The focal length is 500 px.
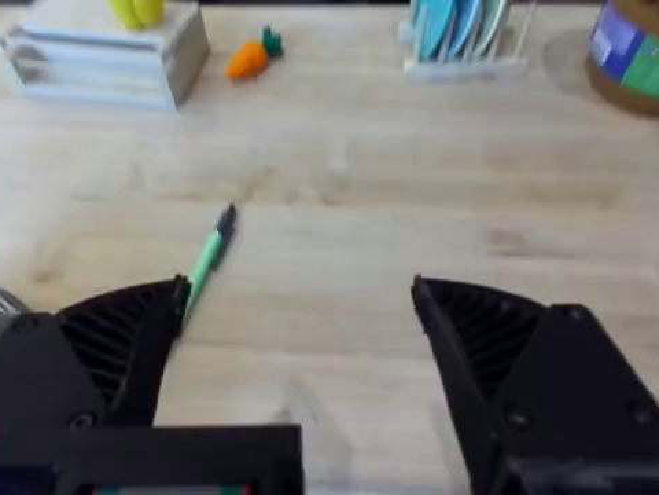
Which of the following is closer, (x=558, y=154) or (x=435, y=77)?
(x=558, y=154)

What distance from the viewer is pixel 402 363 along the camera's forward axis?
1.219 feet

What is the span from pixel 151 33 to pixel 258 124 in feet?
0.463

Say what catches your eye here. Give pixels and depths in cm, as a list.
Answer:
- green pen (205, 261): 40.7 cm

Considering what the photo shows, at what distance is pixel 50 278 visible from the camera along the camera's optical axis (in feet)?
1.337

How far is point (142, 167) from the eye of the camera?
0.474 metres

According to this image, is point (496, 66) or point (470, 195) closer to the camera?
point (470, 195)

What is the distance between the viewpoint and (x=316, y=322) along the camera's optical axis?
0.388 metres

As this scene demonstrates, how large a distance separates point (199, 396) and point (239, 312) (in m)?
0.070

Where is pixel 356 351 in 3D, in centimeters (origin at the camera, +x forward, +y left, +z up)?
(37.6, -1.9, -7.7)

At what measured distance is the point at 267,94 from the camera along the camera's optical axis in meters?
0.533

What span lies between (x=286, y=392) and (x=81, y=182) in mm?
284

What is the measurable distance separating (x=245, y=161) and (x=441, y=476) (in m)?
0.313

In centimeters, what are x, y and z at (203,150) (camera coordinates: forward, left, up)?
(48.7, 12.4, 9.6)

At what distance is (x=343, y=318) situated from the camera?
390mm

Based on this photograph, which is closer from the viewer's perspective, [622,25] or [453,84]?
[622,25]

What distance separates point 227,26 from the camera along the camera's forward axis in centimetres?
60.5

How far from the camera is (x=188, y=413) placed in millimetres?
351
